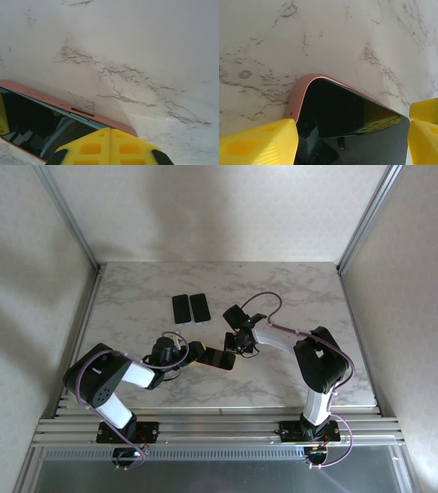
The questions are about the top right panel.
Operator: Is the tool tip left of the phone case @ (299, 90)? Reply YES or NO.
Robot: NO
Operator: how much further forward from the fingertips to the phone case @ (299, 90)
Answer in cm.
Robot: 1.7 centimetres.
